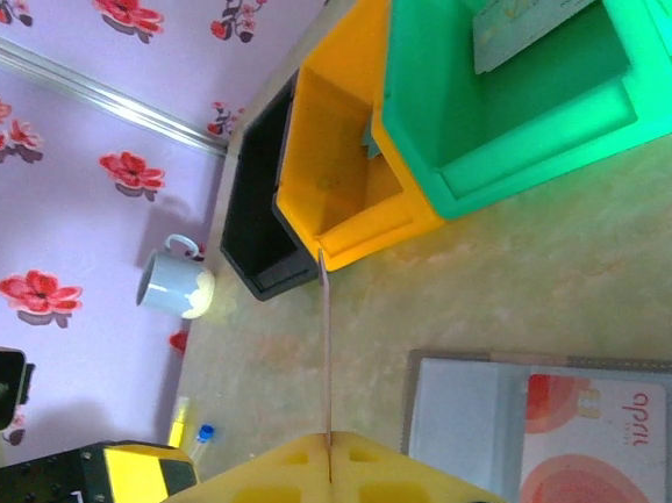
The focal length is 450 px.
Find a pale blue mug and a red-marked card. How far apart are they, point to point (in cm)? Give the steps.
Pale blue mug: at (177, 285), depth: about 64.6 cm
Red-marked card: at (593, 453), depth: about 17.9 cm
Difference in the image plane: about 32.1 cm
Depth difference = 64.6 - 17.9 = 46.7 cm
Total distance = sqrt(difference in the image plane^2 + depth difference^2) = sqrt(32.1^2 + 46.7^2) = 56.7 cm
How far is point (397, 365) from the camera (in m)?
0.303
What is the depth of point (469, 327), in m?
0.261
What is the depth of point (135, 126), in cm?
87.1
